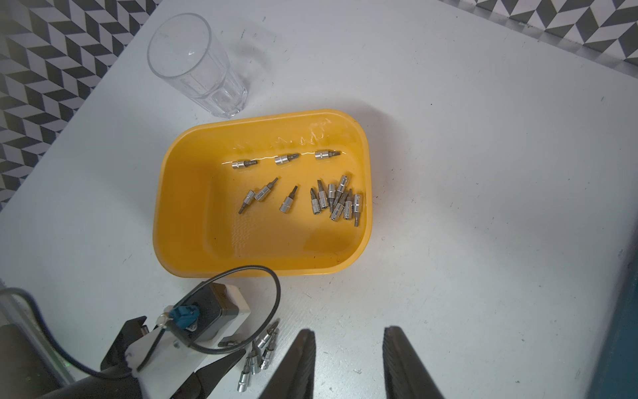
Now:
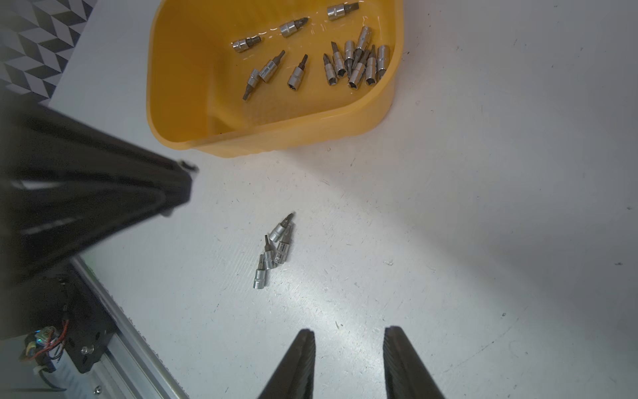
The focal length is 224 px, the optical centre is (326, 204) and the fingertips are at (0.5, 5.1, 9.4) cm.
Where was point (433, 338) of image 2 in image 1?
out of view
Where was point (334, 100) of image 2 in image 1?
[318, 228]
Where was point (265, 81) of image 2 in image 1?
[258, 201]
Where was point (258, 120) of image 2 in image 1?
[250, 235]
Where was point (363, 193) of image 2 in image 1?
[339, 308]
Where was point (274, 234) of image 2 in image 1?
[260, 341]
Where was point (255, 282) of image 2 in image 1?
[239, 385]
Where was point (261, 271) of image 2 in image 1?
[245, 375]
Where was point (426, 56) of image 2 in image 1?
[389, 203]
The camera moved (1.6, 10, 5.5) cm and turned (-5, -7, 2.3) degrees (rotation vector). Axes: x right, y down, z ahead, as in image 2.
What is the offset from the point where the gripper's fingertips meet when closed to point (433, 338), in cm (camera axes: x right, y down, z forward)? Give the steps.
Same point in image 1: out of view, so can't triangulate
Depth ≈ 18.3 cm
Right of the camera ≈ 8.7 cm
Down from the camera ≈ 10.2 cm
Offset = (right, down, depth) - fingertips = (8.7, 10.2, 18.3) - (0.5, 5.1, 9.4) = (8.2, 5.1, 8.9) cm
Would the fingertips close on that exact spot? no
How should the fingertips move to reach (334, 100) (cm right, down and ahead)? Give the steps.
Same point in image 1: (318, 228)
Lens distortion: small, but non-square pixels can throw off triangulation
Depth ≈ 22.6 cm
Right of the camera ≈ 0.8 cm
Down from the camera ≈ -9.8 cm
Offset = (right, down, depth) - fingertips = (0.8, -9.8, 22.6) - (0.5, 5.1, 9.4) = (0.3, -14.9, 13.2) cm
Would the fingertips close on that exact spot? no
